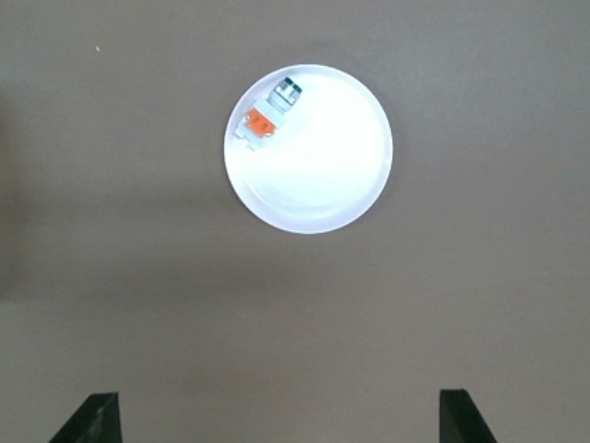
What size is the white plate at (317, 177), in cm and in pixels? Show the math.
Actual size ≈ 18.4 cm
Opposite edges: (308, 65), (308, 233)
Apparent size = 233 − 65 = 168 px
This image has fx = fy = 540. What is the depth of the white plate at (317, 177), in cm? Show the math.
Depth = focal length × actual size / apparent size = 540 × 18.4 / 168 = 59.1 cm
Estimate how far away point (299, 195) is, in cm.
61.2
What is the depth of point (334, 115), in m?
0.598
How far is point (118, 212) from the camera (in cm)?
61.8
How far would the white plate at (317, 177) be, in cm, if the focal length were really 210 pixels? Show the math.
Depth = focal length × actual size / apparent size = 210 × 18.4 / 168 = 23.0 cm
